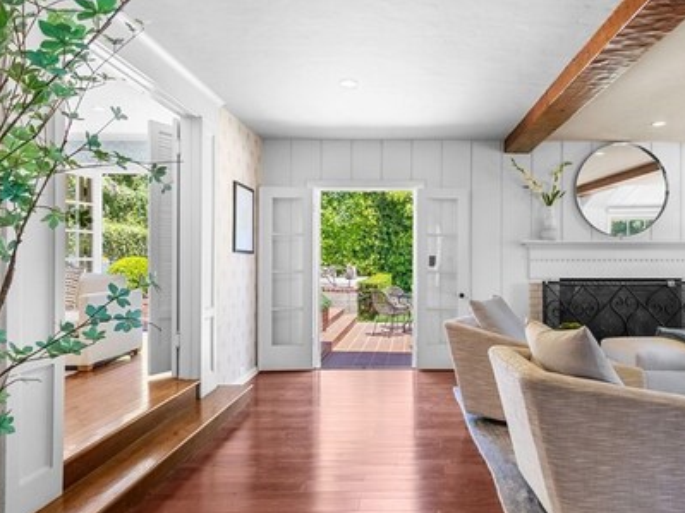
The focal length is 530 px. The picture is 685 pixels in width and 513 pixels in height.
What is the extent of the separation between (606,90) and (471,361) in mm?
2241

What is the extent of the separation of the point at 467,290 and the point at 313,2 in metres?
3.68

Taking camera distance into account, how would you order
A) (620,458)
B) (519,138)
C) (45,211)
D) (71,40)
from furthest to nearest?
(519,138), (45,211), (620,458), (71,40)

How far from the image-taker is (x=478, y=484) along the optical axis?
276cm

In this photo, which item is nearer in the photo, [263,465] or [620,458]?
[620,458]

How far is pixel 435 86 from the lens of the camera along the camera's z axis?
389cm

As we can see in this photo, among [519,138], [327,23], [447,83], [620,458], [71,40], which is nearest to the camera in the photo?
[71,40]

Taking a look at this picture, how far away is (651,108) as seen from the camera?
4196 millimetres

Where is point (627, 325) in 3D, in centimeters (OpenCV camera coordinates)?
(299, 72, 529)

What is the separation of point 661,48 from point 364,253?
900 centimetres

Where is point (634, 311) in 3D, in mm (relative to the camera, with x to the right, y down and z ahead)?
(3075, 578, 5296)

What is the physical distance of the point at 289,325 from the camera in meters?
5.84

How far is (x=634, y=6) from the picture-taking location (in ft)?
7.70

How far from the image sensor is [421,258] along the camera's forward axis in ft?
18.6

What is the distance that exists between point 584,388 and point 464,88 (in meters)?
2.61

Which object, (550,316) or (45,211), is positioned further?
(550,316)

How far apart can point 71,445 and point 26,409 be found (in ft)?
1.94

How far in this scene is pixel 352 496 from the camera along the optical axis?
2.72m

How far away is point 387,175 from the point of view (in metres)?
5.73

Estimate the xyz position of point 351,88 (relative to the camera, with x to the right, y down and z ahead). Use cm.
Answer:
(8, -126, 400)

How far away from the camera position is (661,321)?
17.2 ft

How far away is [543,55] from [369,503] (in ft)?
9.13

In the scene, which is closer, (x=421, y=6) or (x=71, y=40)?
(x=71, y=40)
